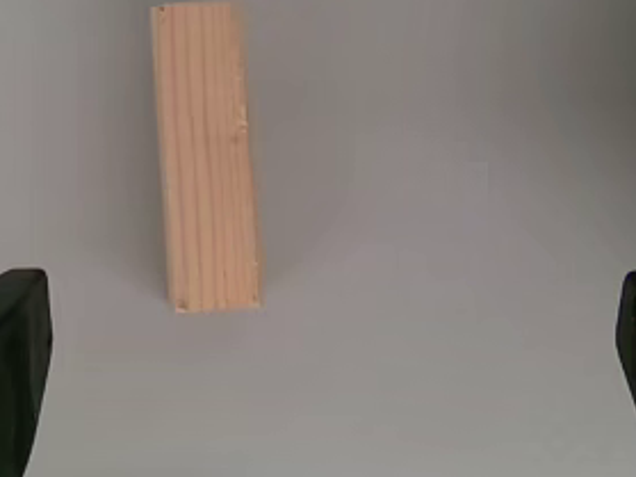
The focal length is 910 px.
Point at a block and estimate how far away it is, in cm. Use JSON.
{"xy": [213, 227], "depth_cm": 35.4}
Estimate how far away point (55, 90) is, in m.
0.416
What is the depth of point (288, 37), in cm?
42.7
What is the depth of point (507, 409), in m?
0.414
